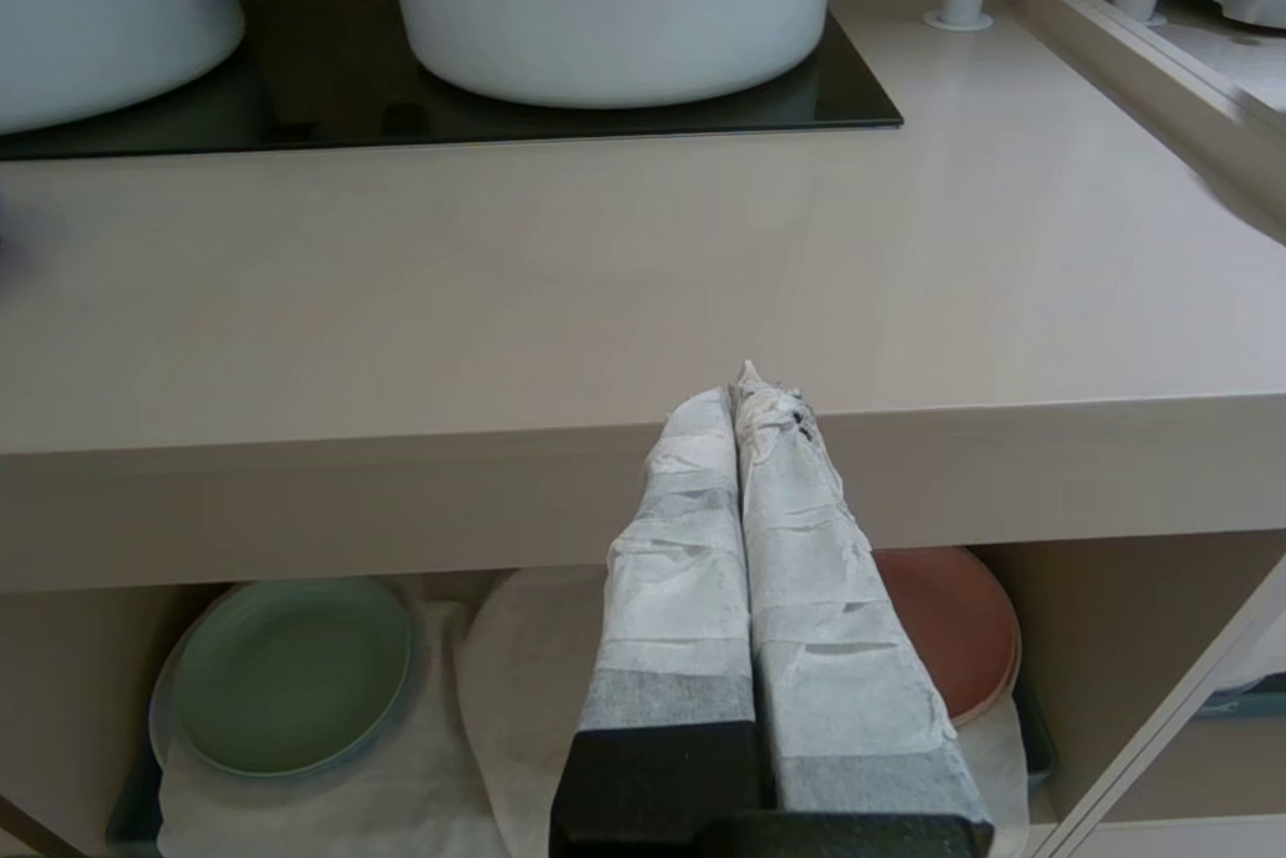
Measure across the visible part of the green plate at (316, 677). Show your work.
Physical span ~ 19.4 cm
Edges: (175, 682), (407, 674)
Span in pixels = sqrt((407 - 175)**2 + (682 - 674)**2) = 232 px
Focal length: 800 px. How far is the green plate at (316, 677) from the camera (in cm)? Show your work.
Distance = focal length * physical span / span in pixels = 800 * 19.4 / 232 = 66.9 cm
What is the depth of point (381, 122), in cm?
51.0
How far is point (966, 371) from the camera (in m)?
0.325
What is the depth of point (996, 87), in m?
0.540
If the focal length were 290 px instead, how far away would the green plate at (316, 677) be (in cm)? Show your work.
Distance = focal length * physical span / span in pixels = 290 * 19.4 / 232 = 24.2 cm
